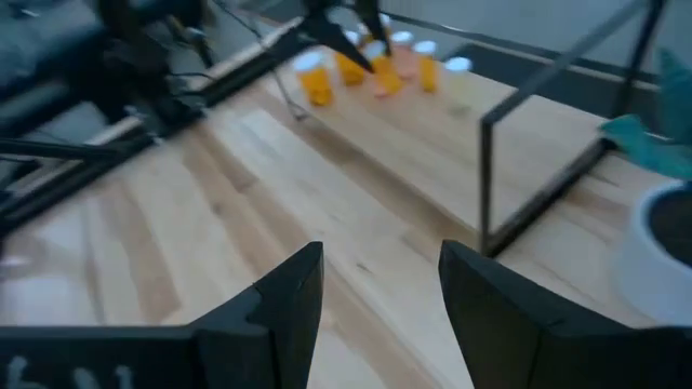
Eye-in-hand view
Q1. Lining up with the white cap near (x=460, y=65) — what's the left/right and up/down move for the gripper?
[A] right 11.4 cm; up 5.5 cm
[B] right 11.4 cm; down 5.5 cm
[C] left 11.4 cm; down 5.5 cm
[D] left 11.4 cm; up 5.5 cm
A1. A

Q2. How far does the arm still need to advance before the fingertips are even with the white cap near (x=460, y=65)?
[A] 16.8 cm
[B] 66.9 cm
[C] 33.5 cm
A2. C

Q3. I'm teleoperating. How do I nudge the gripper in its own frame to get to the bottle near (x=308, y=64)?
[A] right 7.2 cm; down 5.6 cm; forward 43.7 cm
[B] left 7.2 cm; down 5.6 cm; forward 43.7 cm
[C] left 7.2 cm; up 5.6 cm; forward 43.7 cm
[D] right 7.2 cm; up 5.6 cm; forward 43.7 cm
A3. C

